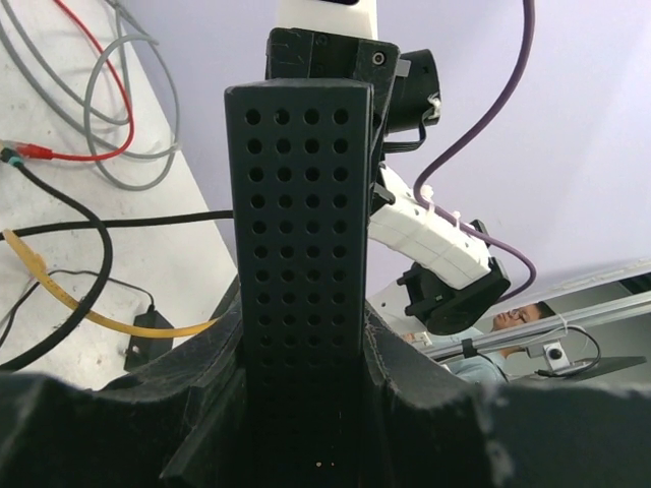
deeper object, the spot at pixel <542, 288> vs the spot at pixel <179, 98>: The spot at pixel <542, 288>.
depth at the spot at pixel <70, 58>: 579 mm.
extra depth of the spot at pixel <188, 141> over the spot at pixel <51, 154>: 379 mm.
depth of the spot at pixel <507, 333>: 953 mm.
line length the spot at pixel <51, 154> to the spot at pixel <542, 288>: 995 mm.
